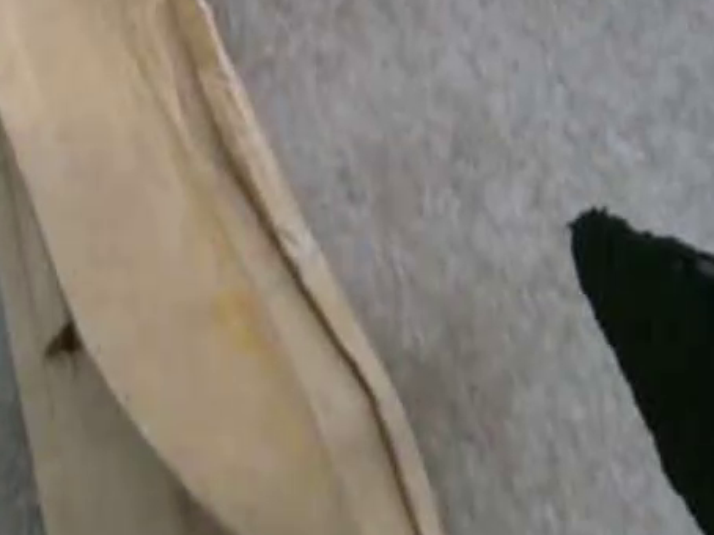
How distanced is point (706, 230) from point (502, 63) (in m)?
0.068

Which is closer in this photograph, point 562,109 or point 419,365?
point 419,365

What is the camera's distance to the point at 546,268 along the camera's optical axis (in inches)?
8.52

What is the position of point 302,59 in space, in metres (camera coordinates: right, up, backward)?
(-0.015, 0.043, -0.208)

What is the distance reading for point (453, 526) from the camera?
184 mm

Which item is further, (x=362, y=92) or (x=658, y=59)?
(x=658, y=59)

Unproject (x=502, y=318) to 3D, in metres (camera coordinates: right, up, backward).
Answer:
(0.036, -0.010, -0.207)

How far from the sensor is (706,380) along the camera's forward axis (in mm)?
107

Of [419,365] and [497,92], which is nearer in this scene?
[419,365]

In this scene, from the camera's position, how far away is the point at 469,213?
21.3cm

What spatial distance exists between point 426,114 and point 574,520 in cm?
8.6

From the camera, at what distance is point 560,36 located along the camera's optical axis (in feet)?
0.805

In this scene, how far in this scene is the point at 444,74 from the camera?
0.736ft

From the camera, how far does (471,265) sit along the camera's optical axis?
208 millimetres

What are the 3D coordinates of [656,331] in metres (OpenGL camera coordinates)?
(0.041, -0.006, -0.116)

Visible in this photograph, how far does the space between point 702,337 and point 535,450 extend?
0.310ft

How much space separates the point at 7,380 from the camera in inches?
6.08

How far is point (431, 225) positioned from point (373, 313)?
2.7 centimetres

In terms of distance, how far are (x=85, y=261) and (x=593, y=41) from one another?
18.5cm

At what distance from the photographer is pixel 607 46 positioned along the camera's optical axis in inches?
9.87

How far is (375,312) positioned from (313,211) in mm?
24
